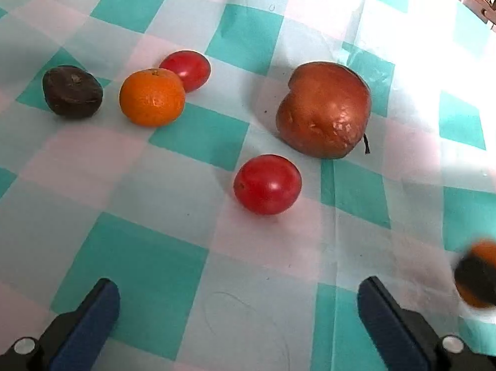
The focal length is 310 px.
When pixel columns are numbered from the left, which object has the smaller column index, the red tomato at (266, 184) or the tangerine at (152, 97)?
the tangerine
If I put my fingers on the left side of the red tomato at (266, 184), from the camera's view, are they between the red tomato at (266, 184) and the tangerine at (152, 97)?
yes
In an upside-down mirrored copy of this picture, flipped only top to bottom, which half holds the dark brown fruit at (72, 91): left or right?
left
